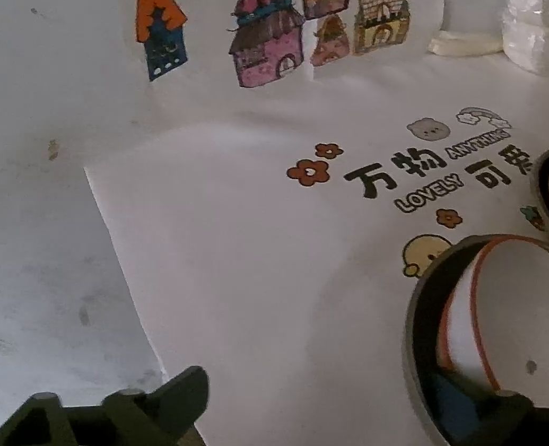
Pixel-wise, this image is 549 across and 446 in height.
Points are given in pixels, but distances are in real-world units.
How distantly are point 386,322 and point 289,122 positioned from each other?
0.668 ft

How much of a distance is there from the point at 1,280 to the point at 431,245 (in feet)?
1.28

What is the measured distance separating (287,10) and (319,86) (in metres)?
0.09

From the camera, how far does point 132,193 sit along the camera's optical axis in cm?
29.3

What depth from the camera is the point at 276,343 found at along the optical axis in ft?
0.66

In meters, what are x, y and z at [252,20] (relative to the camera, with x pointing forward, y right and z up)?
(0.329, -0.024, 0.185)

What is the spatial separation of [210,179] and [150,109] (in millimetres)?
100

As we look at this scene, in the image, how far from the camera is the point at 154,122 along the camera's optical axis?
340 mm

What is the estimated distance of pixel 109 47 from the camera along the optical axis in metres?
0.28

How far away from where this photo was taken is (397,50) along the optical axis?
0.42 m

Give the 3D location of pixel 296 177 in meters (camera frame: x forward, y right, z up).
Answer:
(0.292, 0.016, 0.034)

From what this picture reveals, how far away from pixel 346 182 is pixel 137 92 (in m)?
0.19

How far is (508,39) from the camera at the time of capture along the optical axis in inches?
16.70

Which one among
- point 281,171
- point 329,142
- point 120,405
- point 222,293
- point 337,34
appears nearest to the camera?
point 120,405

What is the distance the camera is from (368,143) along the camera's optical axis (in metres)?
0.32

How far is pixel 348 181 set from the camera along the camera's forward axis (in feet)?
0.94

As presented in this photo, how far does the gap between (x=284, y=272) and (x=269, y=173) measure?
9.2cm

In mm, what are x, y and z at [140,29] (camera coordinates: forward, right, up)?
(281, -110, 158)

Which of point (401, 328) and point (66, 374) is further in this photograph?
point (66, 374)

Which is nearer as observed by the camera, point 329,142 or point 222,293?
point 222,293

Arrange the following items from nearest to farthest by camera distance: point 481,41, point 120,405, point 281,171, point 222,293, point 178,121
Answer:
point 120,405 → point 222,293 → point 281,171 → point 178,121 → point 481,41

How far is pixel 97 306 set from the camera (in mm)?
428

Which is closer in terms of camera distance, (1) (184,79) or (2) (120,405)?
(2) (120,405)
